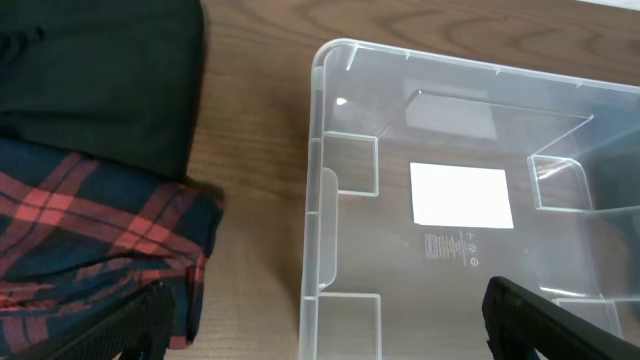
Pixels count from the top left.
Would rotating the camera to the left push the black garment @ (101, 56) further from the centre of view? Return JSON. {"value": "no"}
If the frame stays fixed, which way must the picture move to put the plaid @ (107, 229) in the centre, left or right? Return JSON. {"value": "right"}
